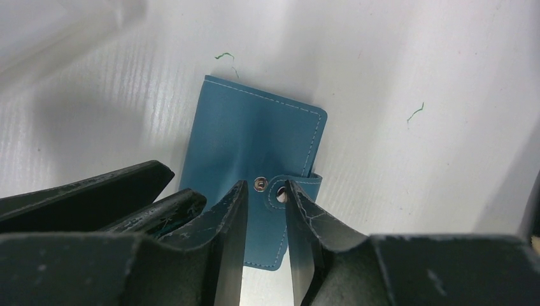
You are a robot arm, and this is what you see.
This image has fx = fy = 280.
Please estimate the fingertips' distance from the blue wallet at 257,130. 3.2 centimeters.
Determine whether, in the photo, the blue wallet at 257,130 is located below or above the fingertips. Above.
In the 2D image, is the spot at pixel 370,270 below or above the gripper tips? Below.
